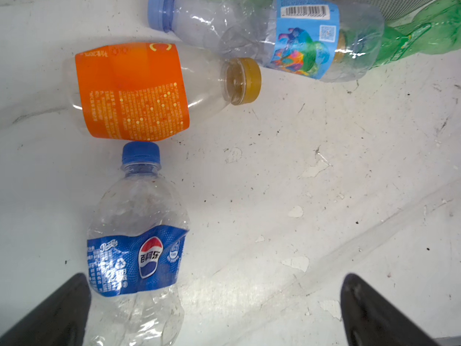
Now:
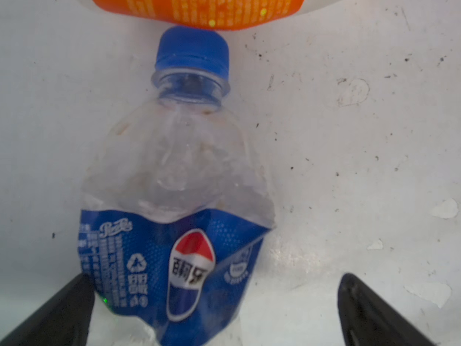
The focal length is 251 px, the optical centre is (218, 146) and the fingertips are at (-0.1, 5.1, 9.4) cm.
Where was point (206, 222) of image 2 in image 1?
[156, 232]
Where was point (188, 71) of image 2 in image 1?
[138, 163]
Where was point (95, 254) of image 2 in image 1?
[97, 262]
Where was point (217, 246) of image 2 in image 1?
[162, 242]
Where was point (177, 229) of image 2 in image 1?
[142, 238]
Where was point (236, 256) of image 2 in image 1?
[172, 247]
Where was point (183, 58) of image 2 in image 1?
[135, 157]
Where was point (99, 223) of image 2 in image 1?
[99, 244]
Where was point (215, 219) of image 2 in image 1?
[161, 229]
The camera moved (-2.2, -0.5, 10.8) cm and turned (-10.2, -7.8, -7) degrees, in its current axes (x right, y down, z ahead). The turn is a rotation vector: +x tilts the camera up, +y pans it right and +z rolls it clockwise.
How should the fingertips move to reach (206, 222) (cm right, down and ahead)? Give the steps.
Same point in image 1: (156, 232)
Lens distortion: small, but non-square pixels can throw off triangulation
Depth by eye ≈ 8.6 cm
Right of the camera ≈ -0.4 cm
Down from the camera ≈ 2.4 cm
From the fingertips = (right, down, depth) − fingertips = (-0.4, 2.4, 8.6) − (-0.1, 5.1, 9.4) = (-0.3, -2.7, -0.8) cm
Would closing now pinch that exact spot? no
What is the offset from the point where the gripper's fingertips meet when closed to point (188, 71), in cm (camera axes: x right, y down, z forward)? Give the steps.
Same point in image 1: (138, 163)
Lens distortion: small, but non-square pixels can throw off triangulation
Depth by eye ≈ 9.5 cm
Right of the camera ≈ -1.1 cm
Down from the camera ≈ -2.6 cm
From the fingertips = (right, down, depth) − fingertips = (-1.1, -2.6, 9.5) − (-0.1, 5.1, 9.4) = (-1.0, -7.7, 0.1) cm
Would closing now pinch that exact spot? no
